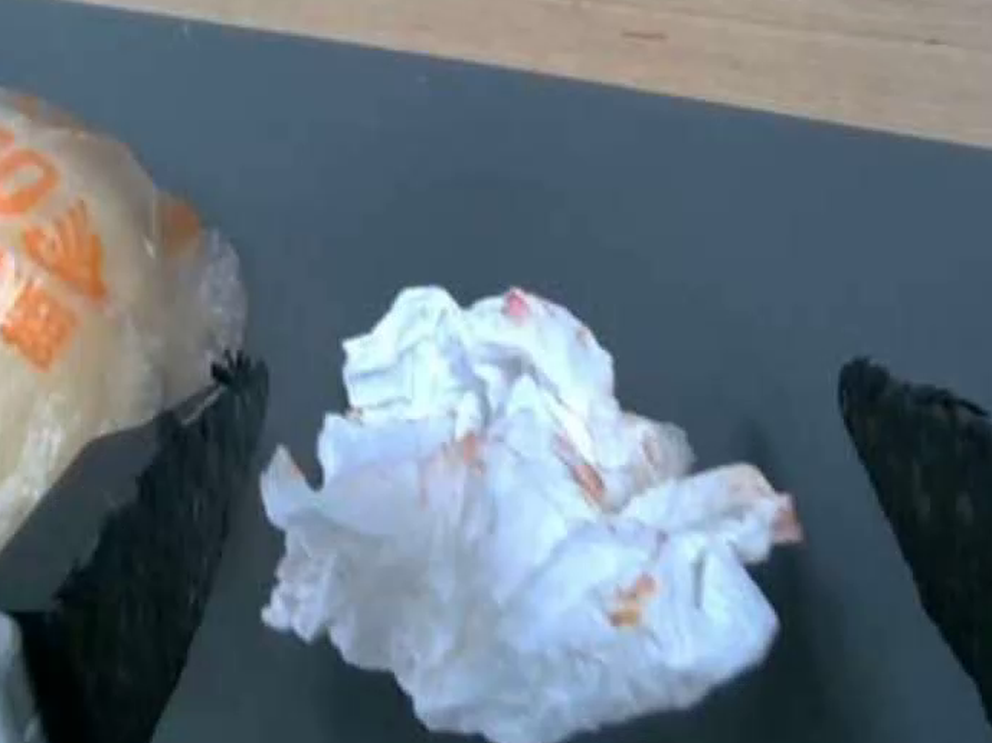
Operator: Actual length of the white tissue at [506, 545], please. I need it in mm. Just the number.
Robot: 74
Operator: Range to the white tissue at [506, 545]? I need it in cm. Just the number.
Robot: 11.0
